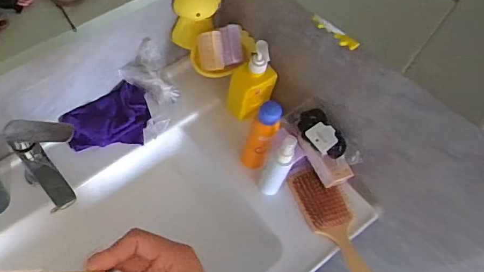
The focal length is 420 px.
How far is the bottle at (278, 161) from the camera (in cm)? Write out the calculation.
Endpoints: (294, 136), (263, 194)
True size ≈ 10.7 cm
Apparent size = √((294 − 263)² + (194 − 136)²) = 66 px
Distance from the camera = focal length × true size ÷ apparent size = 420 × 10.7 ÷ 66 = 68.1 cm
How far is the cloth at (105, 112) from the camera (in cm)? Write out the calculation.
Endpoints: (59, 117), (151, 117)
True size ≈ 17.4 cm
Apparent size = 151 − 59 = 92 px
Distance from the camera = focal length × true size ÷ apparent size = 420 × 17.4 ÷ 92 = 79.4 cm
